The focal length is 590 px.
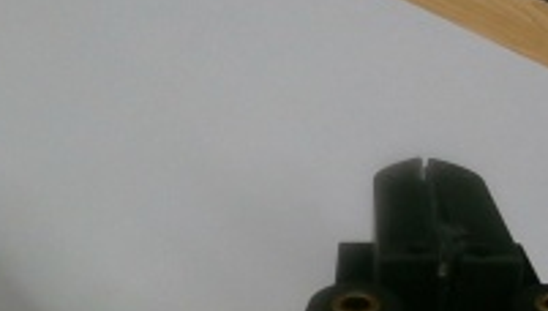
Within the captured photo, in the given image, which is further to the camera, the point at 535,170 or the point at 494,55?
the point at 494,55

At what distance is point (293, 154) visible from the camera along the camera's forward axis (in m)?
0.29

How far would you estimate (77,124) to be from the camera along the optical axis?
31.2 centimetres

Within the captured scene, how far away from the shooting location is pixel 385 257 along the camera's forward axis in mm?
76

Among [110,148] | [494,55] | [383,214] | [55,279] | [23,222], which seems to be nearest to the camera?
[383,214]

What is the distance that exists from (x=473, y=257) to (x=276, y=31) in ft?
0.98

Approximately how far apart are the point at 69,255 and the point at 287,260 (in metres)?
0.09

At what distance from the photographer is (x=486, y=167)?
27.3cm

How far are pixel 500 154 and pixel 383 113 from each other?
6.3 cm

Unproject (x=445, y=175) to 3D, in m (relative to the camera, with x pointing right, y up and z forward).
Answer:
(0.030, -0.003, 0.099)

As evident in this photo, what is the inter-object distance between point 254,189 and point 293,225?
0.089 feet

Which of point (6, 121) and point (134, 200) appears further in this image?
point (6, 121)

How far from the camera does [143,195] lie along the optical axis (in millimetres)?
277

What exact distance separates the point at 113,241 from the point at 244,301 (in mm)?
64

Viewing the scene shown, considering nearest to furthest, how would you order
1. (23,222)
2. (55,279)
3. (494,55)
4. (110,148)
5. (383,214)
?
1. (383,214)
2. (55,279)
3. (23,222)
4. (110,148)
5. (494,55)

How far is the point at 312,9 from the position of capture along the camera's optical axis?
1.225ft

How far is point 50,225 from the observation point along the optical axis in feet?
0.88

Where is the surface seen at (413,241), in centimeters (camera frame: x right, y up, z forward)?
(1.9, -1.2, 7.9)

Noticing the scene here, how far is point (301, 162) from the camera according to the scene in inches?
11.15

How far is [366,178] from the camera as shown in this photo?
273 mm

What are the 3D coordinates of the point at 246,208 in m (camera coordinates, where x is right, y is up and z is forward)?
(-0.011, -0.024, 0.266)

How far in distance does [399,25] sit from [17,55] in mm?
217

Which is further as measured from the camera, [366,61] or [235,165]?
[366,61]
